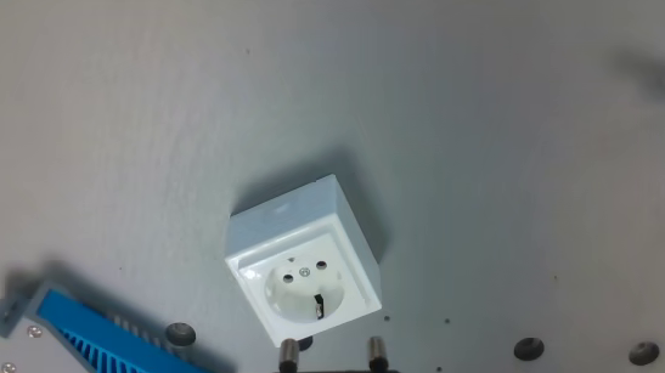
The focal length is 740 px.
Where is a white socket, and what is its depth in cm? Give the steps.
Pixel: (300, 261)
Opposite edges: (274, 198), (329, 328)
Size in pixels = √((329 - 274)² + (328 - 198)²) = 141 px
Physical size ≈ 7.4 cm
Distance from the camera = focal length × physical size / size in pixels = 740 × 7.4 / 141 = 38.8 cm
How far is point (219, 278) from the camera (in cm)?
42.1
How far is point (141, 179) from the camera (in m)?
0.391
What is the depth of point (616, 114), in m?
0.377
